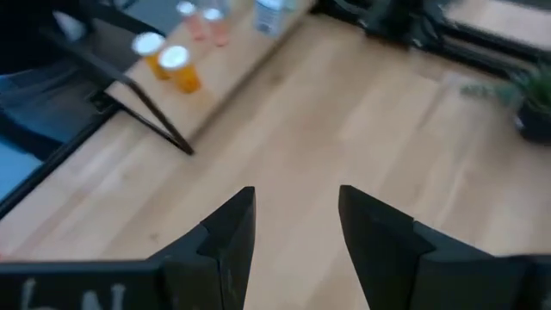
1. If the small orange medicine bottle at (175, 57) were pushed sideways toward the image's middle, would it go left or right? Format: JSON
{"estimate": "right"}
2. If the gripper moves left in the camera's view, relative to the small orange medicine bottle at (175, 57) is it heading away from it or toward it? Format: JSON
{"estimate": "toward it"}
